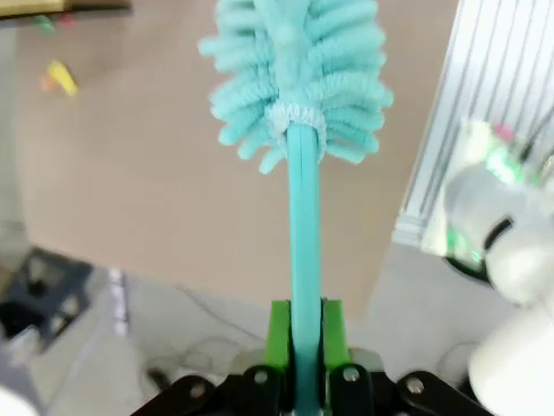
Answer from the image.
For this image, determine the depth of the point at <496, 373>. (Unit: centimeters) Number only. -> 36.7
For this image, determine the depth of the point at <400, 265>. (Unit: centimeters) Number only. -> 154.7
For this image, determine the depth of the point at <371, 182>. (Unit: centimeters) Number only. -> 53.2
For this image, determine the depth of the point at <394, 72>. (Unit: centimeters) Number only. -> 46.5
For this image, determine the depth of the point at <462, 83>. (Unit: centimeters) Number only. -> 58.8
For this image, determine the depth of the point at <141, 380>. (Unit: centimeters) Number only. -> 214.4
